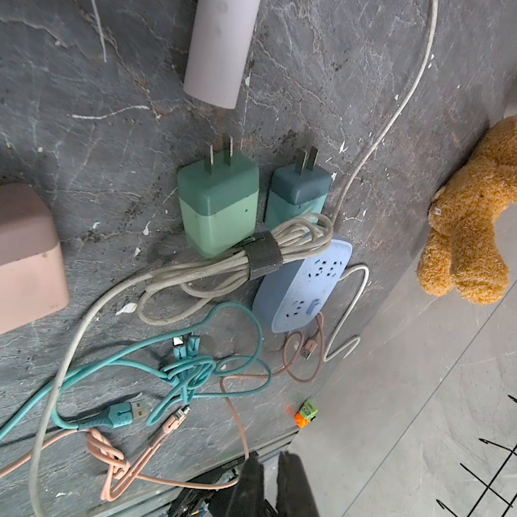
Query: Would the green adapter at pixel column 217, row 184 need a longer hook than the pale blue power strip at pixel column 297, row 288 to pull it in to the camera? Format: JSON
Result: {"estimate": "no"}
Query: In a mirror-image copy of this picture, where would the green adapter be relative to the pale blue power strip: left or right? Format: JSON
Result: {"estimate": "right"}
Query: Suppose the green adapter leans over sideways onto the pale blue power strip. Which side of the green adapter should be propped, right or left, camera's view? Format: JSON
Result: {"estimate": "right"}
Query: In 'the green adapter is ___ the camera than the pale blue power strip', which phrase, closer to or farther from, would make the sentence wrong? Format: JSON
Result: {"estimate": "farther from"}
